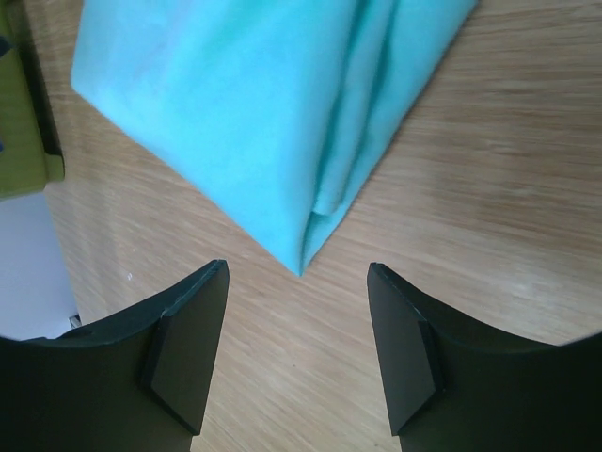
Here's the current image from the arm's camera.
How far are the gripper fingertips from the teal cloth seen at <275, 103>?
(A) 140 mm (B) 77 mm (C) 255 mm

B

